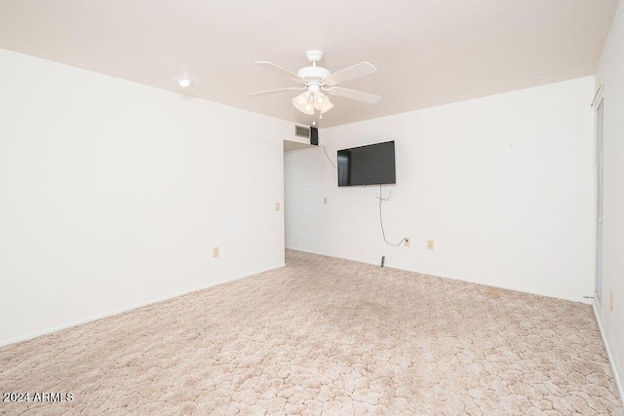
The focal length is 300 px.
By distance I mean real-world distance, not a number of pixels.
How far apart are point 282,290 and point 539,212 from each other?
2910 millimetres

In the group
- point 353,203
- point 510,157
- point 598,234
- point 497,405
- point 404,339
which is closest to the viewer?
point 497,405

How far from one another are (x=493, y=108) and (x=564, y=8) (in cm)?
174

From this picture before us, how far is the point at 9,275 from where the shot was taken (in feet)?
7.63

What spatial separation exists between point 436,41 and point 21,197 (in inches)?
133

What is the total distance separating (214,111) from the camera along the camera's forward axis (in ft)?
12.0

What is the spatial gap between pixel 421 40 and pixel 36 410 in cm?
327

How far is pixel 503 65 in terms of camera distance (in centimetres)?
262

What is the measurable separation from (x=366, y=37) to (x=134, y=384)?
2.70m

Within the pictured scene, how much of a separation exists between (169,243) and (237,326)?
4.40 ft

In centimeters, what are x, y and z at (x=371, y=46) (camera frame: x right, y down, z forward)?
(44, -120, 224)

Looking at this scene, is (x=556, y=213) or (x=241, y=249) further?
(x=241, y=249)

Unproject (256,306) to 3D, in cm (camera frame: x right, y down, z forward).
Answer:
(-55, 98, 301)

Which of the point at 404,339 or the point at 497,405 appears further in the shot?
the point at 404,339

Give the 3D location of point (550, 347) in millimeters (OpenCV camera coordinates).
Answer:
(1717, 1004, 2172)

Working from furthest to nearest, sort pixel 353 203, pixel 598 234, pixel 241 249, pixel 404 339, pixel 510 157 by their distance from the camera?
pixel 353 203
pixel 241 249
pixel 510 157
pixel 598 234
pixel 404 339

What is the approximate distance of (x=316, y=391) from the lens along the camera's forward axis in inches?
68.5

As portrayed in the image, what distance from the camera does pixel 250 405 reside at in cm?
163

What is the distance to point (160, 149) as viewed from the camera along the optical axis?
3201 mm

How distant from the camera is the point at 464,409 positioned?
1584 mm

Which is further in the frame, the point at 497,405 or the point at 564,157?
the point at 564,157

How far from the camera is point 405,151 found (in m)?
4.19

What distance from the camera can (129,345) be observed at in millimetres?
2279
